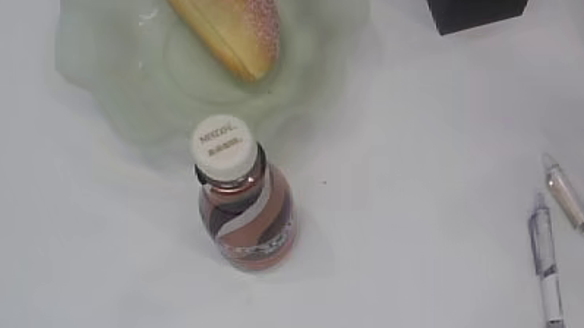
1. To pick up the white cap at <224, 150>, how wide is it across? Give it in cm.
Something like 3 cm.
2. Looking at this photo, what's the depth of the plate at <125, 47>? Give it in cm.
I'd estimate 54 cm.
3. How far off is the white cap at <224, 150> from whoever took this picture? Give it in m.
The white cap at <224, 150> sits about 0.36 m away.
